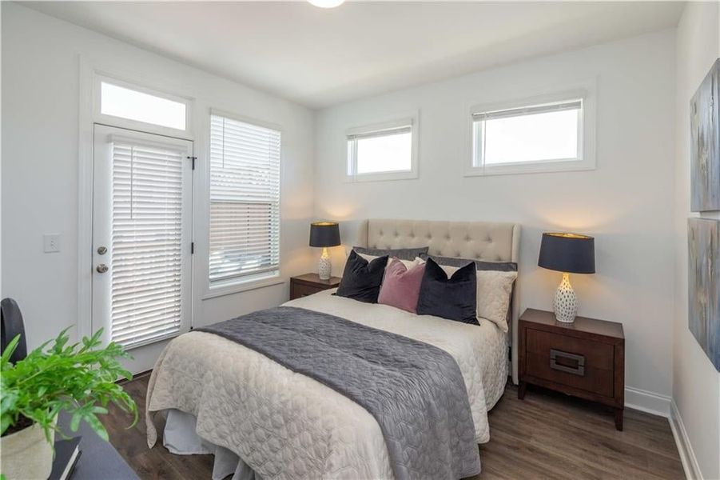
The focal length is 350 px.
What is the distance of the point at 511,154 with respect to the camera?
125 inches

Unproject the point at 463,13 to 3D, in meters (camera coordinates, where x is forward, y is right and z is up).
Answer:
(2.34, 0.69, 1.53)

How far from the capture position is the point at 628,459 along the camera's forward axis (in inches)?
82.0

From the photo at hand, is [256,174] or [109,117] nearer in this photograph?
[109,117]

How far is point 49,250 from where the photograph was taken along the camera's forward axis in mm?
2506

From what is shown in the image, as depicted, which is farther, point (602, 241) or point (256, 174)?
point (256, 174)

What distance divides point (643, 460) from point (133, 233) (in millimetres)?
3930

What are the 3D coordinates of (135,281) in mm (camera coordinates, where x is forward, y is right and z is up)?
(2947, -1907, -349)

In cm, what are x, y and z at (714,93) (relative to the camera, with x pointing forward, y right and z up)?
(148, 151, 62)

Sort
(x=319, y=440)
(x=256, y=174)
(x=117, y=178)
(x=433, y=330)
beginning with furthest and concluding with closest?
1. (x=256, y=174)
2. (x=117, y=178)
3. (x=433, y=330)
4. (x=319, y=440)

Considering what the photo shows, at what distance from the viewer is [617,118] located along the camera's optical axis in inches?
105

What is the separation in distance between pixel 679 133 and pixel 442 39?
1779 millimetres

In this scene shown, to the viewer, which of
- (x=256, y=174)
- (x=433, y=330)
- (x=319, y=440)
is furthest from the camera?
(x=256, y=174)

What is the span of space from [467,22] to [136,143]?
2.75 metres

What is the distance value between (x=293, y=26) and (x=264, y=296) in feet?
9.05

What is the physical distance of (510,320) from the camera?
298 centimetres

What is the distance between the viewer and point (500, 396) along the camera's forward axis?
8.70ft

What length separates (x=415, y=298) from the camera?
9.13 feet

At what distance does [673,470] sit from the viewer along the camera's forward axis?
201 cm

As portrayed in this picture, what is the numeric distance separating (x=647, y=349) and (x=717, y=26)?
2151 millimetres

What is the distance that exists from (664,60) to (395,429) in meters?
3.12

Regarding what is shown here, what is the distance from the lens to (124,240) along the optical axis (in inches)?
112

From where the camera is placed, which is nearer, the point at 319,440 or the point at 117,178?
the point at 319,440
